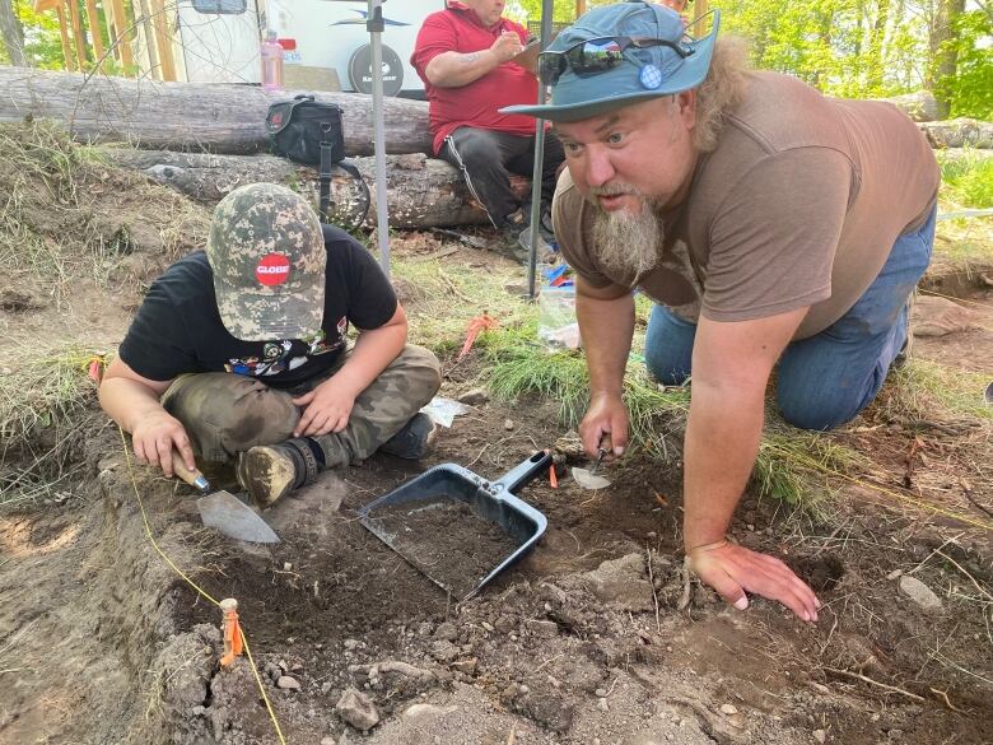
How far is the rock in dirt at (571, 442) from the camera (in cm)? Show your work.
Endpoints: (554, 446), (583, 446)
Real size ≈ 9.9 cm
Size in the image = 583 - 554 = 29 px
Focal length ≈ 700 px
Distance = focal length * real size / size in the image = 700 * 9.9 / 29 = 239.0 cm
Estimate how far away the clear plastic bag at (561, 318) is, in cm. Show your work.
Endpoints: (559, 287), (558, 349)
Real size ≈ 29.6 cm
Size in the image = sqrt((559 - 558)^2 + (349 - 287)^2) = 62 px
Distance = focal length * real size / size in the image = 700 * 29.6 / 62 = 334.2 cm
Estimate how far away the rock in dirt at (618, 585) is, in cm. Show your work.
Endpoints: (584, 582), (651, 582)
Real size ≈ 16.4 cm
Size in the image = 651 - 584 = 67 px
Distance = focal length * real size / size in the image = 700 * 16.4 / 67 = 171.3 cm
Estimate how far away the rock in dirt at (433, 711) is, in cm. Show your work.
Endpoints: (403, 712), (457, 707)
Real size ≈ 10.2 cm
Size in the image = sqrt((457 - 403)^2 + (712 - 707)^2) = 54 px
Distance = focal length * real size / size in the image = 700 * 10.2 / 54 = 132.2 cm
